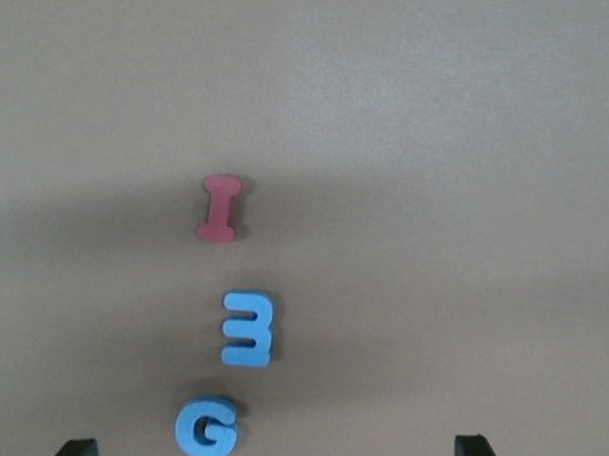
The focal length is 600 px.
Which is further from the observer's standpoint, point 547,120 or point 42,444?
point 42,444

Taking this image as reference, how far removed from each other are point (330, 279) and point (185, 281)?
0.071 m

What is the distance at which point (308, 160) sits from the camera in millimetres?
290

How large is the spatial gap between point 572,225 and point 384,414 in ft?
0.437

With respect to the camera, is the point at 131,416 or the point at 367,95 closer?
the point at 367,95

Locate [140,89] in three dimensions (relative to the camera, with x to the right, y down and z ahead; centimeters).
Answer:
(-7.8, -6.6, 28.7)

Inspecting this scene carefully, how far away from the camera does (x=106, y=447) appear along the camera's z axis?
311 millimetres

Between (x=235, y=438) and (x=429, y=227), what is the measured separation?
14.4 cm

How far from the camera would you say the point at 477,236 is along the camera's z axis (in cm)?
29.3

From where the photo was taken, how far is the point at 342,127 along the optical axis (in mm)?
288

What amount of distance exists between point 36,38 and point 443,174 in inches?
8.05

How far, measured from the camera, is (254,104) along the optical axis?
0.287m

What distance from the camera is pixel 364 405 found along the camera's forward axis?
1.000 ft

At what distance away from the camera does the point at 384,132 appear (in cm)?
28.7

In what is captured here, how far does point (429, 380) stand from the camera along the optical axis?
0.303 metres

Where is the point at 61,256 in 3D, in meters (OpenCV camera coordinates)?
(-0.120, 0.014, 0.299)

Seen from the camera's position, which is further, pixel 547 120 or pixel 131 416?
pixel 131 416

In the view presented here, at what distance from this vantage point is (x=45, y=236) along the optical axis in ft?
0.976

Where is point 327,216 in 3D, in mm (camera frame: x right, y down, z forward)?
(11, -6, 293)

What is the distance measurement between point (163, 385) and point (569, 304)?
8.18 inches

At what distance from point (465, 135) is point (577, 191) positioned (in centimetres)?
6.2
